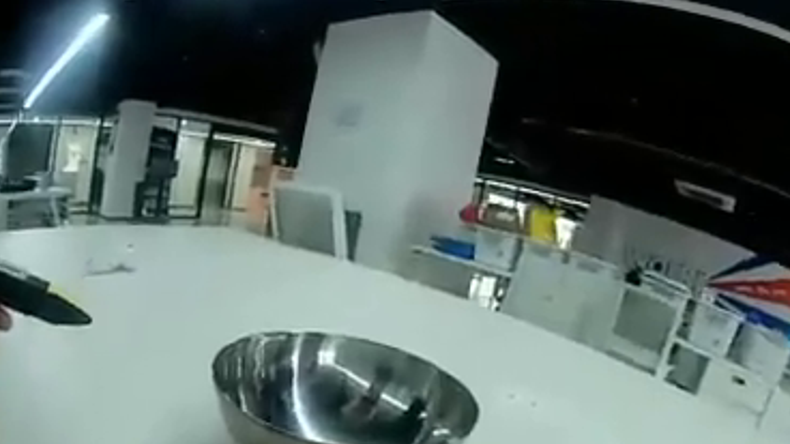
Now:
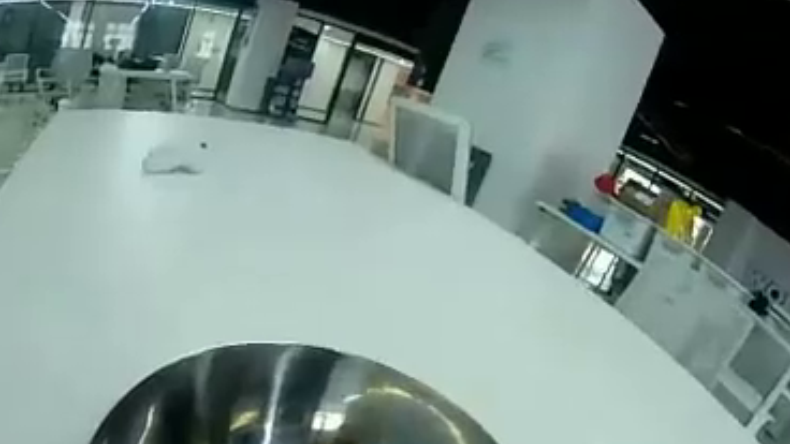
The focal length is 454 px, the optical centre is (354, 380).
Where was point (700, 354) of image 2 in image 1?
[591, 332]
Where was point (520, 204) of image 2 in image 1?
[394, 252]
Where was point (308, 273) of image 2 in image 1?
[254, 324]
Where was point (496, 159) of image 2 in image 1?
[366, 217]
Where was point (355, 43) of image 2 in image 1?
[212, 134]
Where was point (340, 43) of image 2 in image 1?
[198, 136]
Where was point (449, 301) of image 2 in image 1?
[361, 325]
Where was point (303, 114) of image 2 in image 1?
[175, 213]
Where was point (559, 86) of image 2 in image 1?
[410, 136]
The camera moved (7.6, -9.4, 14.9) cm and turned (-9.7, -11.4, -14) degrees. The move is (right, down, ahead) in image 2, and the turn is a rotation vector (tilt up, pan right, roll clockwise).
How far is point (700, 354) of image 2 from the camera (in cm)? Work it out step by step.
Match in image 1: (591, 332)
Lens distortion: too large to triangulate
Estimated depth ~ 122.2 cm
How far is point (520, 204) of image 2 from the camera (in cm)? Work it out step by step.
Match in image 1: (394, 252)
Lens distortion: too large to triangulate
Estimated depth ~ 263.4 cm
